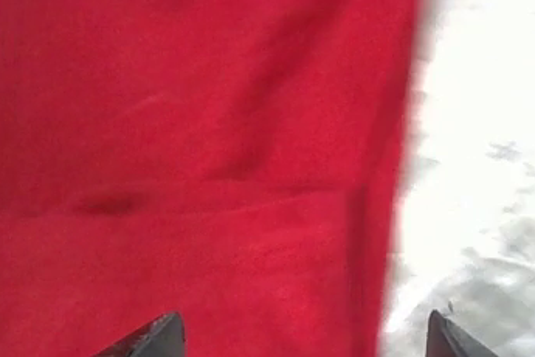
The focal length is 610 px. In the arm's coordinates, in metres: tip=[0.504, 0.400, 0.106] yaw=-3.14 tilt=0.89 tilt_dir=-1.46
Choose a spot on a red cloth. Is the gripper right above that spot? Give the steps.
Red cloth: pixel (120, 98)
Going straight down, the gripper lands at: (337, 308)
Offset right in the image ≈ -0.082 m
Offset up in the image ≈ 0.078 m
Image right, in the arm's axes = (cos(yaw), sin(yaw)) = (cos(-3.14), sin(-3.14)) = (-1.000, -0.002)
Image up, in the arm's axes = (-sin(yaw), cos(yaw)) = (0.002, -1.000)
Move = offset right × image right + offset up × image up = -0.082 × (-1.000, -0.002) + 0.078 × (0.002, -1.000) = (0.082, -0.078) m
Target = tip + move = (0.504, 0.400) + (0.082, -0.078) = (0.586, 0.322) m
Distance to move = √(0.082² + (-0.078)²) = 0.113 m
Lined up (within 0.02 m)? 0.113 ≥ 0.02, so no
